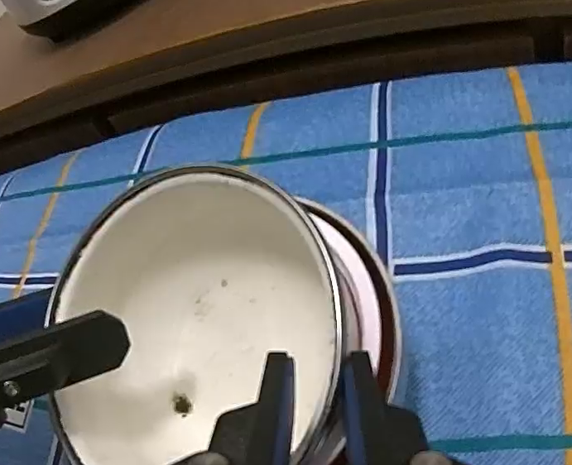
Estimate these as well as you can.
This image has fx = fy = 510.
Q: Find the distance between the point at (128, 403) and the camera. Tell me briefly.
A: Estimated at 17 cm.
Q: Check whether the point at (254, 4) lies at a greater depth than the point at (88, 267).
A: yes
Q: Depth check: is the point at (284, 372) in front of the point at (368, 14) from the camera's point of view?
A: yes
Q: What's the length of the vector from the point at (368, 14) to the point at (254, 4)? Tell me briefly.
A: Somewhere around 8 cm.
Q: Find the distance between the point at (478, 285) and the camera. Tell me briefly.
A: The depth is 20 cm.
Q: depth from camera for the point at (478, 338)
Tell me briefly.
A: 19 cm or so.
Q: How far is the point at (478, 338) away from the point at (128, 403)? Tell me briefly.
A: Close to 14 cm.
